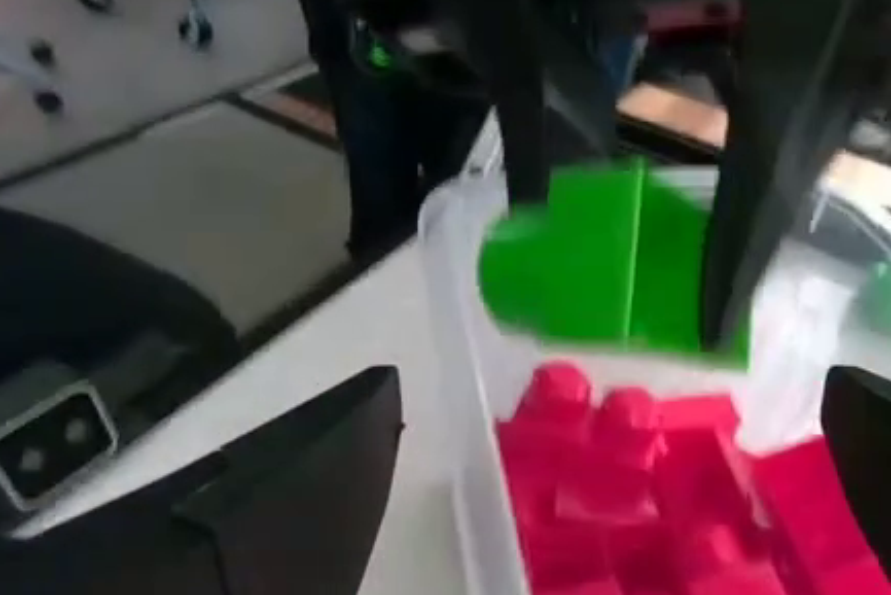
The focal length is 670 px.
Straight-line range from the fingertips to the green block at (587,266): 0.027m.
